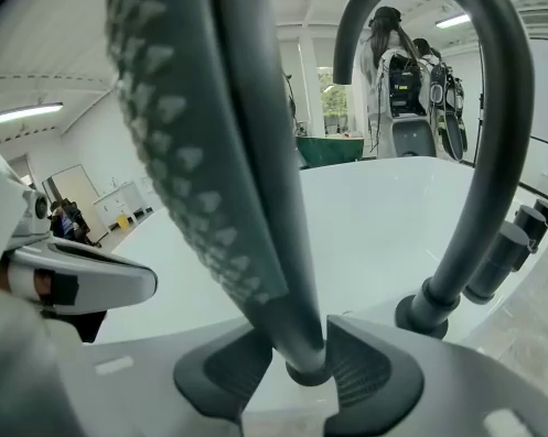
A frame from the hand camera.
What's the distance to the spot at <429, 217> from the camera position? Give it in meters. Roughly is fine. Maybe 0.64 m.
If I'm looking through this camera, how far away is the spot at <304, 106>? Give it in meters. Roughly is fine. It's about 2.69 m away.
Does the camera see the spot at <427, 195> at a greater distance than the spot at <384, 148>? Nope.
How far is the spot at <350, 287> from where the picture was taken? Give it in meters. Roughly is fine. That's 0.63 m.
